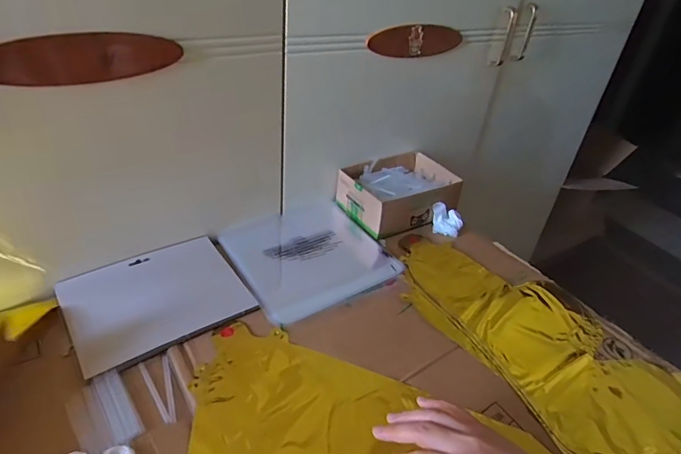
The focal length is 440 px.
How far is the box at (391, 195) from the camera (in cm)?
76.6
